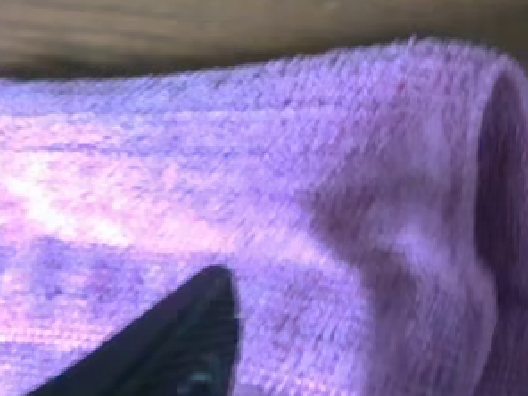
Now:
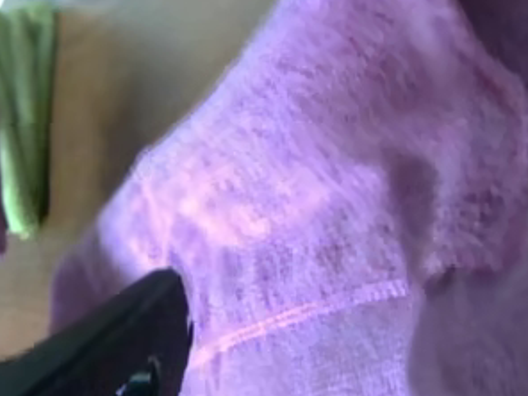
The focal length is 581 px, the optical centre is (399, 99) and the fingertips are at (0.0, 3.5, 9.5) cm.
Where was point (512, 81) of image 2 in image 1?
[485, 277]
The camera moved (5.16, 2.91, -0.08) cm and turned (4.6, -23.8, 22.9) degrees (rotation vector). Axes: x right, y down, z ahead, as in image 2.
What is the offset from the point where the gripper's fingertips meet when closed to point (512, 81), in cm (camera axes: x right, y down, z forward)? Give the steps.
In image 1: (485, 277)
Lens distortion: small
Corrected for the turn = (485, 277) rotated by (-4.6, 23.8, -22.9) degrees = (860, 256)
Parallax in x = 860 − 512 = 348 px
Pixels from centre = 860 − 399 = 461 px
Depth = (focal length × move right − pixels from centre × move ahead) / parallax = (581 × 5.16 − 461 × (-0.08)) / 348 = (2997.96 − (-36.88)) / 348 = 3034.84 / 348 = 8.7 cm
Right of the camera = (x − centre x) × depth / focal length = (512 − 399) × 8.7 / 581 = 1.7 cm
Down from the camera = (y − centre y) × depth / focal length = (81 − 99) × 8.7 / 581 = -0.3 cm
From the fingertips = (right, down, depth) − fingertips = (1.7, -0.3, 8.7) − (0.0, 3.5, 9.5) = (1.7, -3.8, -0.8) cm
Between the fingers? no
